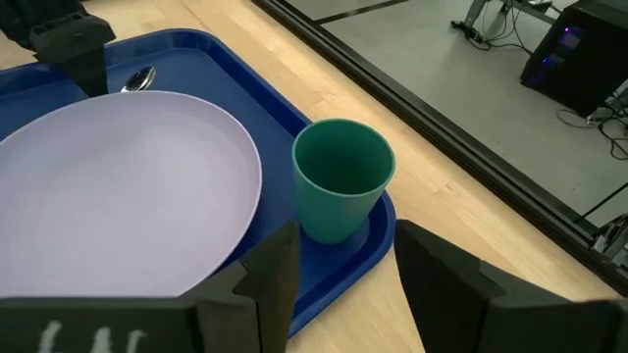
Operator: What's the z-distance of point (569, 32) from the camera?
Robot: 178 cm
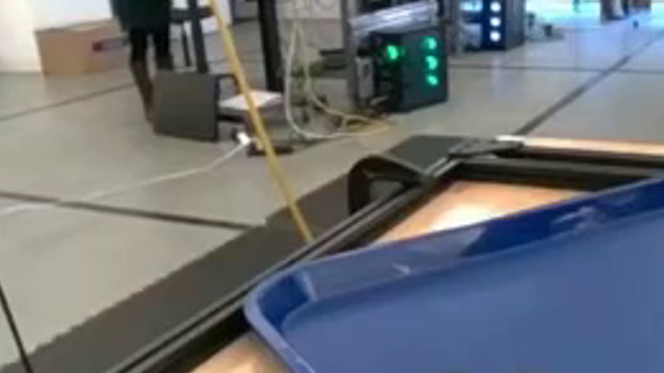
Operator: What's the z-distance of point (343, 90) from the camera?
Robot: 510 cm
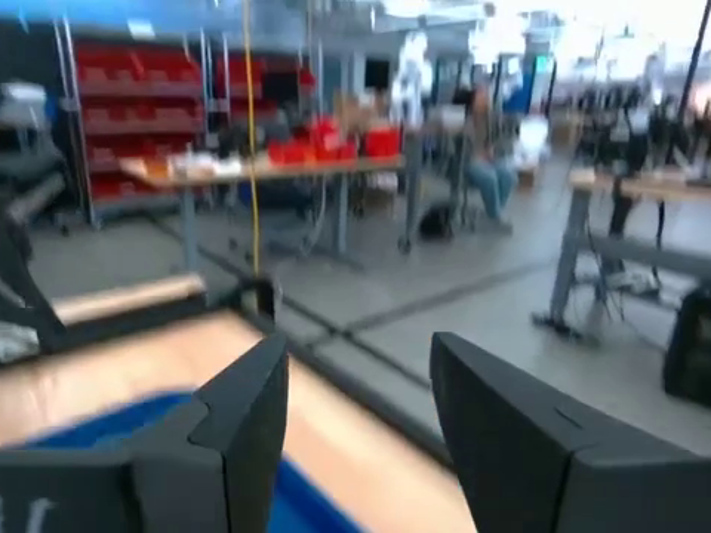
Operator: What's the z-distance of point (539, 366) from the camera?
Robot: 234 cm
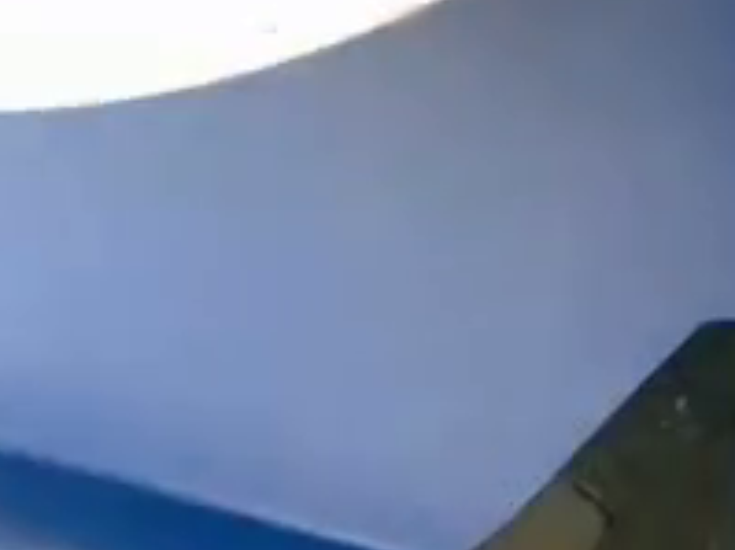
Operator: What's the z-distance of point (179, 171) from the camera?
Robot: 16 cm
